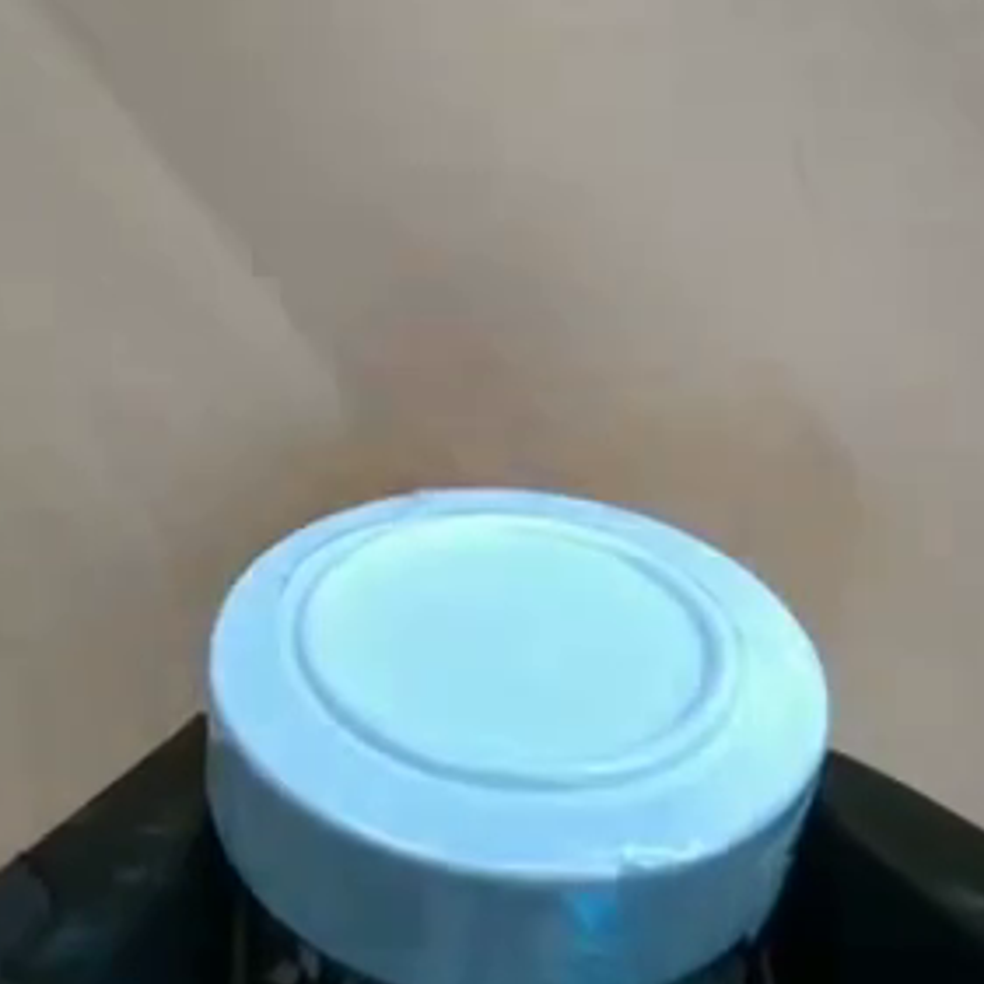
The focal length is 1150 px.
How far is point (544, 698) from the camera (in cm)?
8.1
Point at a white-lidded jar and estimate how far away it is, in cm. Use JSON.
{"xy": [520, 688], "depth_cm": 8.1}
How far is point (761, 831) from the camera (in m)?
0.074
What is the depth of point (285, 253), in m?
0.160
